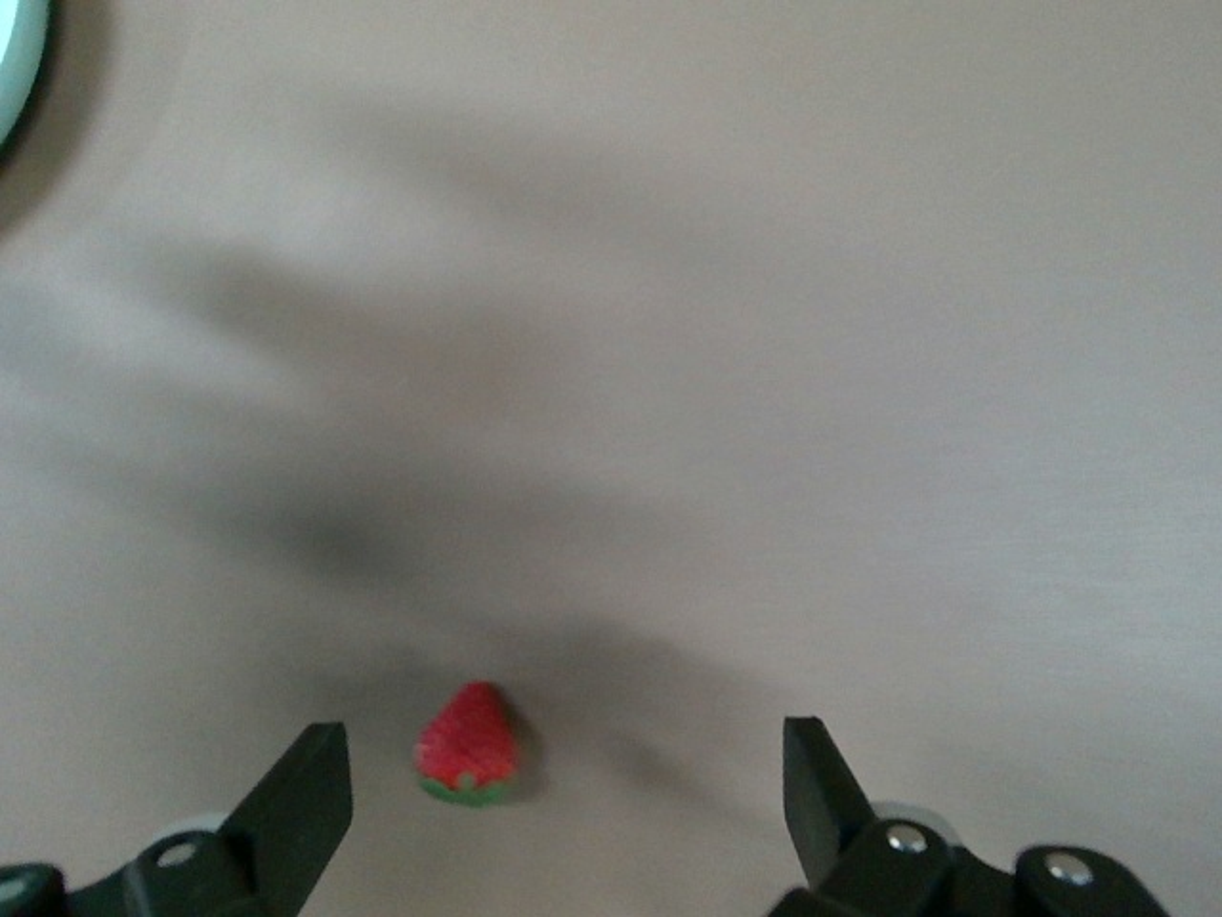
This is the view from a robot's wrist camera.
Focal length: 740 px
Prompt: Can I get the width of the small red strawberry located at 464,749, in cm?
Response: 3cm.

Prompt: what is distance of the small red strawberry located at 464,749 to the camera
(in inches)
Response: 9in.

